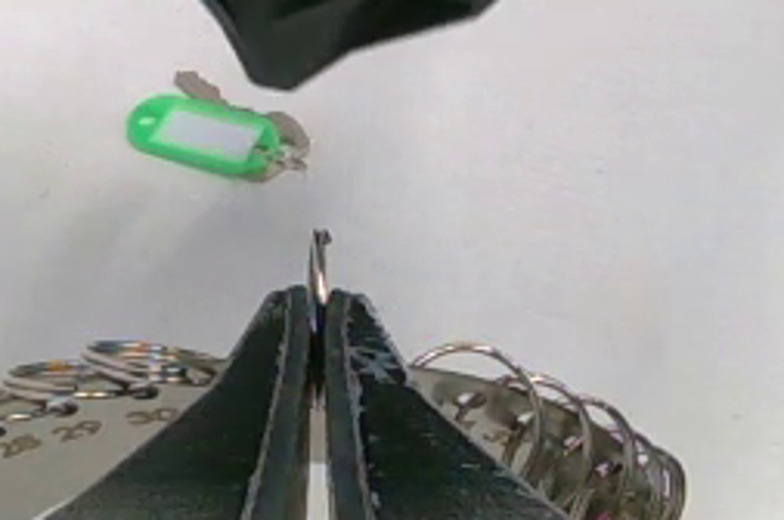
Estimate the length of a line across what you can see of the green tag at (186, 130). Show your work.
Actual size ≈ 4.8 cm
Endpoints: (132, 117), (280, 154)
Size in the image = sqrt((280 - 132)^2 + (154 - 117)^2) = 153 px
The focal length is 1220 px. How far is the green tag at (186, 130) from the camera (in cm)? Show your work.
Depth = focal length * actual size / size in the image = 1220 * 4.8 / 153 = 38.3 cm
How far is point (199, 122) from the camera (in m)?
0.373
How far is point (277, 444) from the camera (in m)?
0.097
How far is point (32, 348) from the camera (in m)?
0.319
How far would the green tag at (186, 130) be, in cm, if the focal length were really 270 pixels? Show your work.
Depth = focal length * actual size / size in the image = 270 * 4.8 / 153 = 8.5 cm
